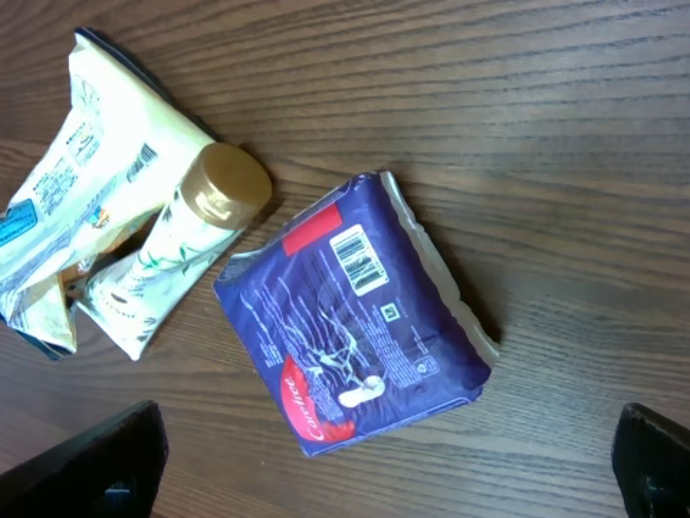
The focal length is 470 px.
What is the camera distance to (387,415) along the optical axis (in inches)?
9.83

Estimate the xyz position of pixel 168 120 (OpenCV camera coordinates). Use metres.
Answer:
(-0.110, -0.087, 0.303)

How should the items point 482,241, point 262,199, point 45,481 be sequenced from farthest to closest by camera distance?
point 262,199
point 482,241
point 45,481

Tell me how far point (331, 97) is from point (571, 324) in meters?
0.191

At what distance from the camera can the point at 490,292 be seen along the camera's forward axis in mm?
265

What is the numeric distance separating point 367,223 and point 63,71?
290 millimetres

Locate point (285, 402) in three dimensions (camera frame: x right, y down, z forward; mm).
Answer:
(-34, 84, 278)

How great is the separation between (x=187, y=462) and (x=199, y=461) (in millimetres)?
15

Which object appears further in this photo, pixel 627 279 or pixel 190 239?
pixel 190 239

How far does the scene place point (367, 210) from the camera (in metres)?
0.228

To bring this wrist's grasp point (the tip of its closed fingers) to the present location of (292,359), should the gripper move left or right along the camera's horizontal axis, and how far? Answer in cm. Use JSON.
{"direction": "left", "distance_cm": 3.7}

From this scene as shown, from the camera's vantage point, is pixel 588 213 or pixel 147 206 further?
pixel 147 206

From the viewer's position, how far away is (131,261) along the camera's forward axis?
32.2cm

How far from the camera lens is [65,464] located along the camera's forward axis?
7.1 cm

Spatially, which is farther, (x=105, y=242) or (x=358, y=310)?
(x=105, y=242)

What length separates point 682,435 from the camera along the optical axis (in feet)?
0.235

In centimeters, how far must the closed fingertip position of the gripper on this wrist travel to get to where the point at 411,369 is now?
14.6

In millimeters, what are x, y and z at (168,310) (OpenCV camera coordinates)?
(-132, 38, 364)

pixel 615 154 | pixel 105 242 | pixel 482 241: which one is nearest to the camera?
pixel 615 154

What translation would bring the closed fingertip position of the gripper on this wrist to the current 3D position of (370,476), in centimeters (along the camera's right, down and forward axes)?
(1.1, 12.5, 24.5)

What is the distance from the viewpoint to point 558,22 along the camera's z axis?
0.710 ft

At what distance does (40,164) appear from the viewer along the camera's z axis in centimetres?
37.0

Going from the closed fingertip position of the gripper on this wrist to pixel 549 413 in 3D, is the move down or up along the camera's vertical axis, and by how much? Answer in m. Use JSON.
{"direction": "down", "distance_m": 0.058}

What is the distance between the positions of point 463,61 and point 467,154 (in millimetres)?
49

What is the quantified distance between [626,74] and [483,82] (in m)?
0.068

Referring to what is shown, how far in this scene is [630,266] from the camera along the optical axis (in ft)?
0.750

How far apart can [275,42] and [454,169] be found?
5.30 inches
